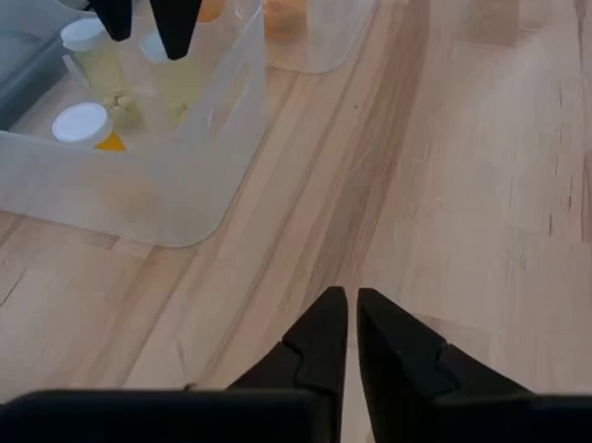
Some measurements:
Q: I'm trying to figure out if the white cap located at (81, 127) or the bottle located at (90, 45) is closer to the camera. Which?
A: the white cap
Q: Tell me the width of the bottle located at (90, 45) in the real world. Use meters.
A: approx. 0.022 m
Q: What is the Euclidean distance between the bottle located at (90, 45) and the white cap located at (81, 127) (meters)?
A: approx. 0.080 m
